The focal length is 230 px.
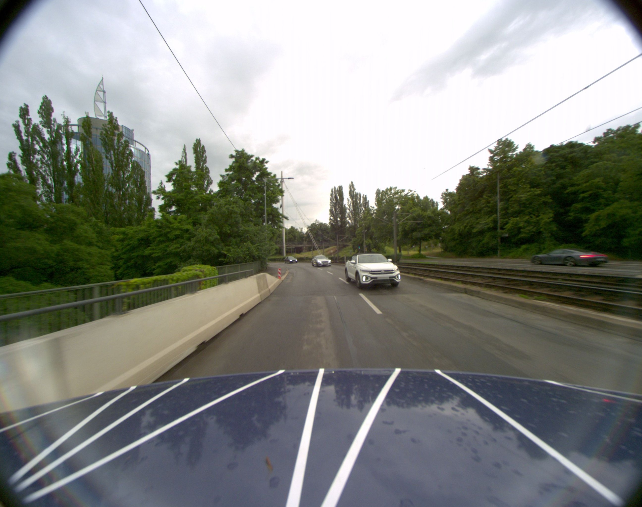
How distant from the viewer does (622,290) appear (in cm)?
793

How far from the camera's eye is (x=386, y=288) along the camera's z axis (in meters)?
10.1

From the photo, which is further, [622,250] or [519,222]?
[519,222]

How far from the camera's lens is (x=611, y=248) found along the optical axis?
19604 millimetres

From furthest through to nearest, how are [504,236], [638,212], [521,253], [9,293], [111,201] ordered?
[111,201] > [504,236] > [521,253] > [638,212] > [9,293]

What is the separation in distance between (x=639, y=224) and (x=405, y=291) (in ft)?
73.3

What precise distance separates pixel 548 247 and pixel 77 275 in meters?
49.9

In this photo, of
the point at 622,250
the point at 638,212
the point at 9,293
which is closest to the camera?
the point at 9,293

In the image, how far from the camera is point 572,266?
16.7m

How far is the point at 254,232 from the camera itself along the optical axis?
20050 millimetres

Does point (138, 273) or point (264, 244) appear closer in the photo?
point (264, 244)

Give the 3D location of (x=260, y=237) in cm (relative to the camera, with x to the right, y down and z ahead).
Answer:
(-628, -186, 2282)

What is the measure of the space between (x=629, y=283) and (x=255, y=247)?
20294 millimetres

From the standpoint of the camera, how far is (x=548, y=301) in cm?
669

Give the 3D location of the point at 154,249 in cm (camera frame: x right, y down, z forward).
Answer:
(-1583, -57, 2127)

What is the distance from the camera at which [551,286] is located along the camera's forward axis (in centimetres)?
887

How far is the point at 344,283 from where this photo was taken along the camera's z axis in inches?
489

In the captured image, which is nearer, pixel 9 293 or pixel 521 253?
pixel 9 293

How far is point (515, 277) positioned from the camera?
12050mm

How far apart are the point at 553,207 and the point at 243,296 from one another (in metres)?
34.9

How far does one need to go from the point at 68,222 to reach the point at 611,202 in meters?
43.3

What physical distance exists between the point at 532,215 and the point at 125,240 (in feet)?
141

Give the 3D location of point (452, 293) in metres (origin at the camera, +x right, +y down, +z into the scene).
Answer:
(4.77, 1.37, 8.23)
